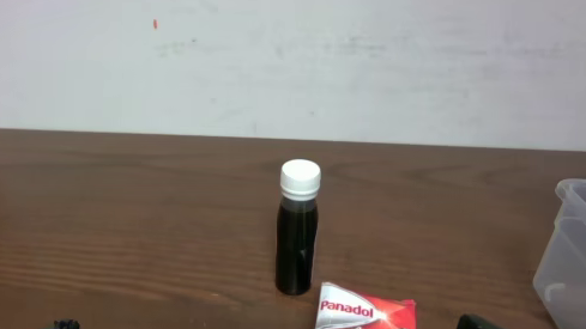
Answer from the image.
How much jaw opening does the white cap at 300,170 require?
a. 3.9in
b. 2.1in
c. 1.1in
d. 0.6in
c. 1.1in

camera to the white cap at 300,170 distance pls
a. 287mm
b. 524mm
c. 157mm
a. 287mm

